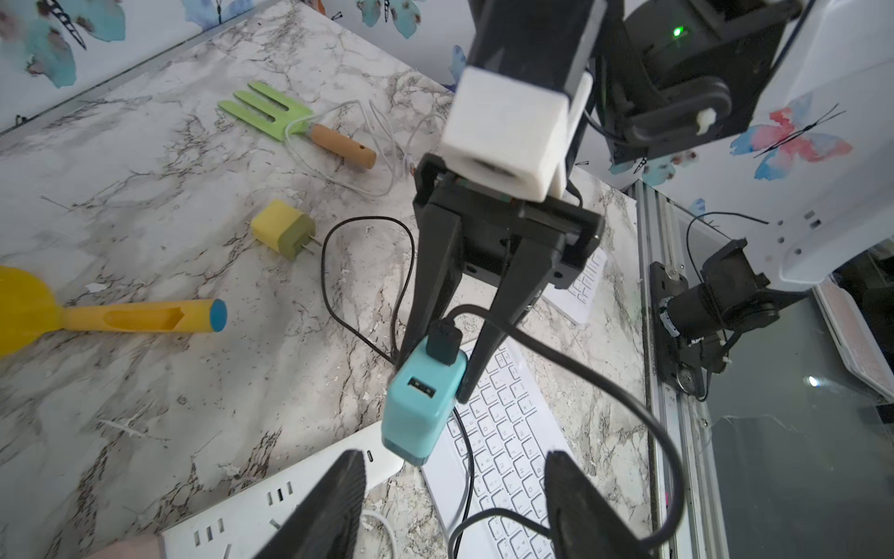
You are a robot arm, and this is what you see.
[request] Along the camera's left-right direction, which way would the teal charger located at x=421, y=402 have to move to get farther from the yellow charger located at x=282, y=232: right or left?
[reply] right
[request] Nudging the white power strip sideways with fingers on its left side in the camera's view: toward the gripper or away from the gripper?
[reply] toward the gripper
[request] If the teal charger located at x=421, y=402 and the white power strip are sorted by x with reverse=False, which ends up last, the white power strip or the teal charger located at x=421, y=402?
[reply] the teal charger
[request] After turning the picture upside down, would the white power strip end up nearer the top edge than the teal charger located at x=421, y=402?
[reply] yes
